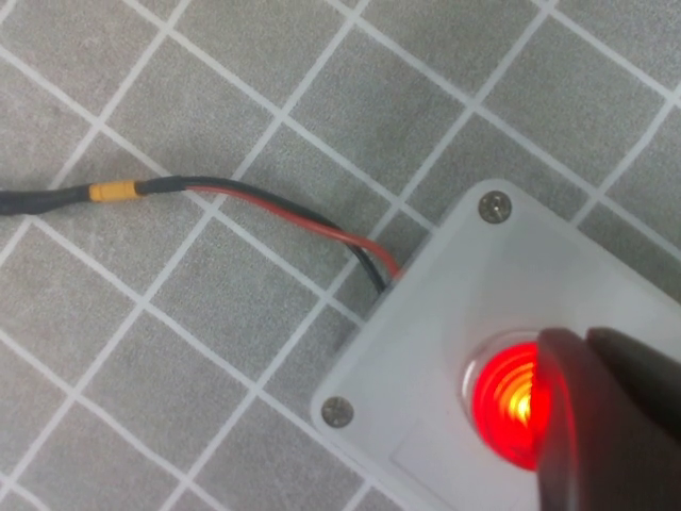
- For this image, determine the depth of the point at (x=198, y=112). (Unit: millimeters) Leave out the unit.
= 221
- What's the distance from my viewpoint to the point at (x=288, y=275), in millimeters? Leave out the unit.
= 219
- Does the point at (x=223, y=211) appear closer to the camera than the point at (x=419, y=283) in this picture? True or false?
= false
